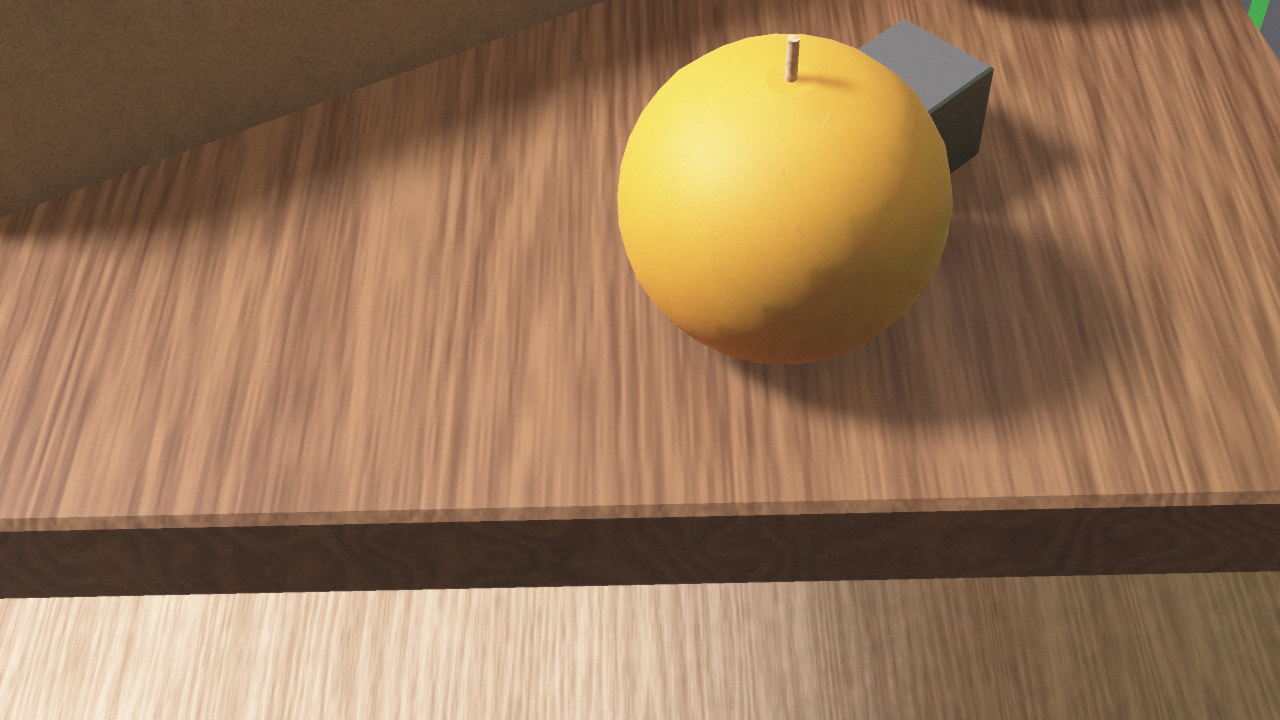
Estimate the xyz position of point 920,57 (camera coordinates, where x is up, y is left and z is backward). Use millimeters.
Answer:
(75, -69, -388)

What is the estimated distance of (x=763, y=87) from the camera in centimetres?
32.1

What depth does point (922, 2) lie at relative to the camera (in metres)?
0.450

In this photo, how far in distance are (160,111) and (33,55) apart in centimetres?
3.7

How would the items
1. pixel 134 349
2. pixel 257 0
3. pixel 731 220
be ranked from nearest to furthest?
pixel 731 220 → pixel 134 349 → pixel 257 0

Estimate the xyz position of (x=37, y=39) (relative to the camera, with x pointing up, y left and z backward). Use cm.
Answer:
(7.6, 14.3, -37.2)

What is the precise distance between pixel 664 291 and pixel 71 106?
0.535 ft

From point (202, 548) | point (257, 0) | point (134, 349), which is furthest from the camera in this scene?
point (257, 0)

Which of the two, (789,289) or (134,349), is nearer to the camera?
(789,289)

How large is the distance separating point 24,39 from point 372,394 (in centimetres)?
11.9

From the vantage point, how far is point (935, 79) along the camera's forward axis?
38.2 cm

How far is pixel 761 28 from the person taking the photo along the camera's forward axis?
444 mm

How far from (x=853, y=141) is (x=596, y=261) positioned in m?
0.089

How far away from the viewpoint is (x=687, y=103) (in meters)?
0.326

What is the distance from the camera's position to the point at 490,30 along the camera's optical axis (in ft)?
1.443

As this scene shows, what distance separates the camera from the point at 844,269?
31.7 centimetres

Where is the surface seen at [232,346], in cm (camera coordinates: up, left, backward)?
(0.3, 9.6, -36.8)

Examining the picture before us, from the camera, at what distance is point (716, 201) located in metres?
0.315

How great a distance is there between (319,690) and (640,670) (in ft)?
0.763

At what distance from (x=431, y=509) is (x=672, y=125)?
0.096m

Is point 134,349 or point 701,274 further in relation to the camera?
point 134,349

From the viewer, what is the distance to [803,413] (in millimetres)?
351
